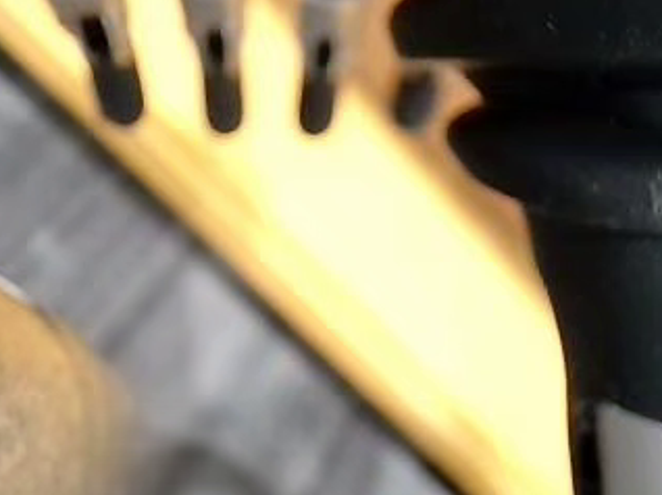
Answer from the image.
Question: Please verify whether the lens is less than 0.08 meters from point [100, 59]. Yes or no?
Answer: No.

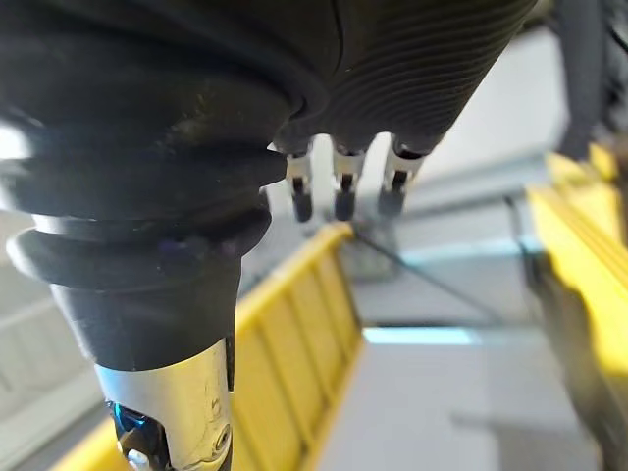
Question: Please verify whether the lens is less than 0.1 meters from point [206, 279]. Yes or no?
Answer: Yes.

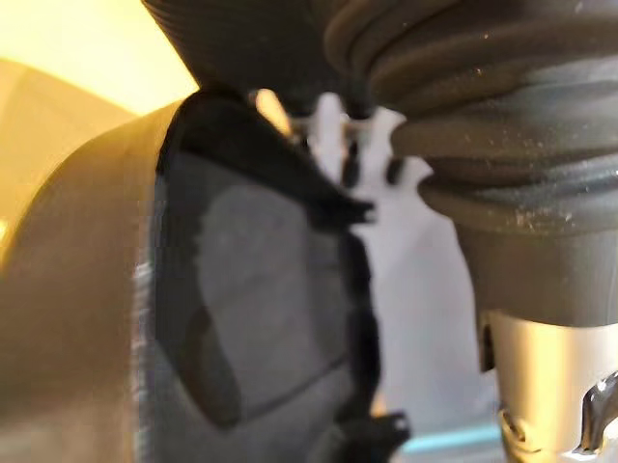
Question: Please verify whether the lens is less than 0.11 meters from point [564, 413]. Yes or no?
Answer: Yes.

